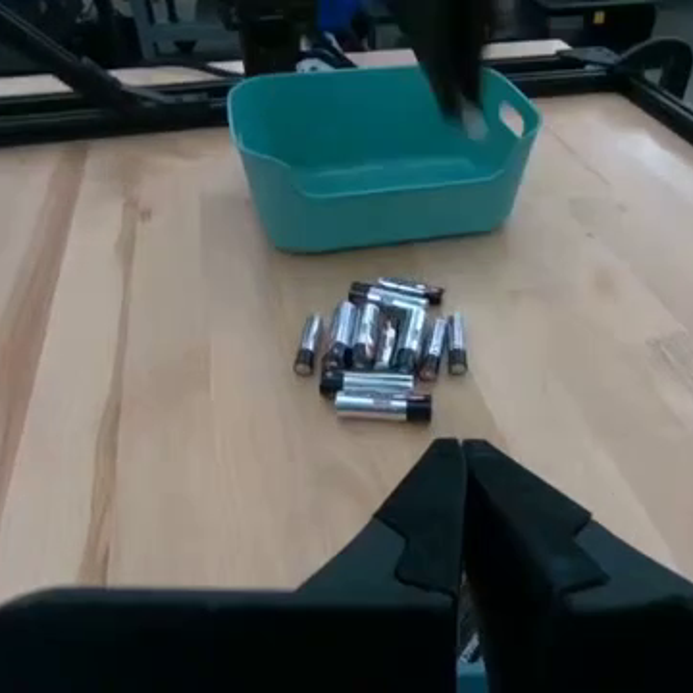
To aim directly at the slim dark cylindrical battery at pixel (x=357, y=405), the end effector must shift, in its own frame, down.
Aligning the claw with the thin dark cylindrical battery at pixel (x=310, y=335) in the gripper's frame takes 2.5 inches left and 2.4 inches down.
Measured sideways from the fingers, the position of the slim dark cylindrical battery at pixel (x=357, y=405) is 1.4 inches left.
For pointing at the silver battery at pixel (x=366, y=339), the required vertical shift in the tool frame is down.
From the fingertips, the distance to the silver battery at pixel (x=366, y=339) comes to 9.6 inches.
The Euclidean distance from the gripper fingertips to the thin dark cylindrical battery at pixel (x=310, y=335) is 10.2 inches.
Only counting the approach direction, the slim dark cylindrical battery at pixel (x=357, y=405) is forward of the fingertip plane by 7.5 inches.
